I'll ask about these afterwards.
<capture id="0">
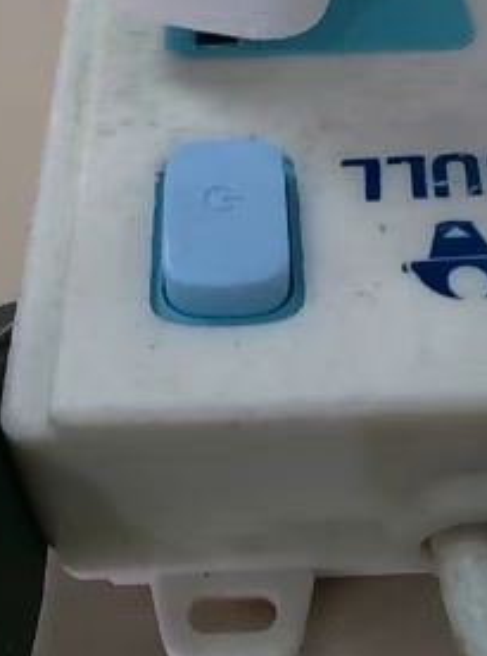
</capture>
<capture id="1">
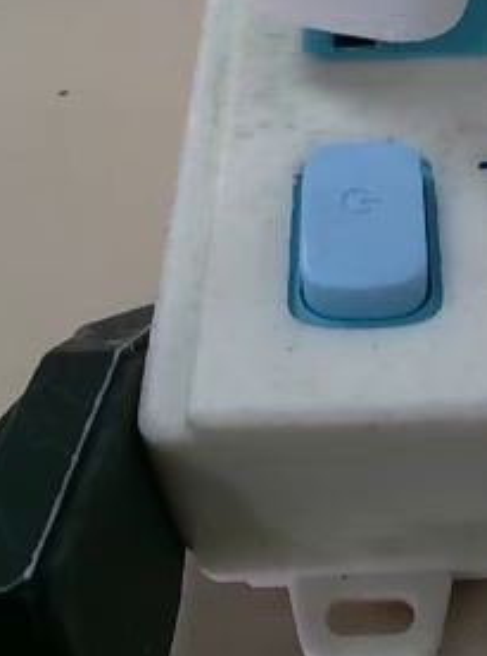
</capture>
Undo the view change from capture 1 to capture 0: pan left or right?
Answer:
Left
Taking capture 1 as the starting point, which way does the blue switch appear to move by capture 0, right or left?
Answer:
Left
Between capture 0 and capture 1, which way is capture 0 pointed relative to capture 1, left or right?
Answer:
Right
